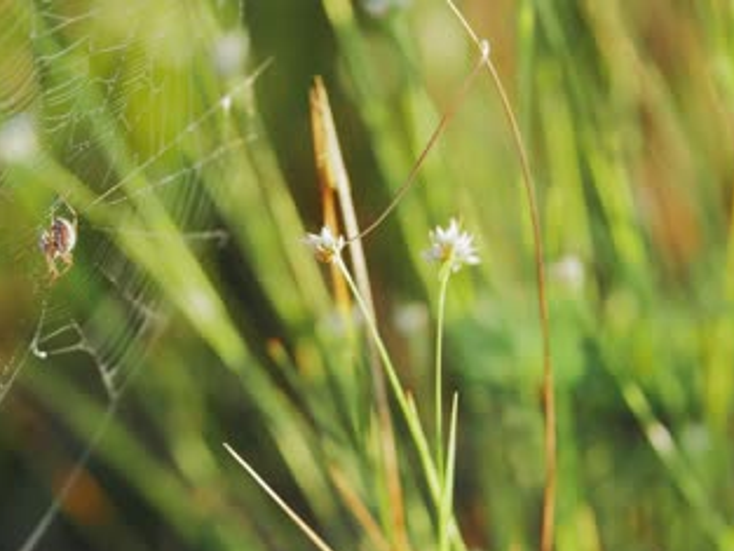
Prompt: Determine the physical width of the spider in web at (x=59, y=245). Use inches.
Response: 0.3 inches

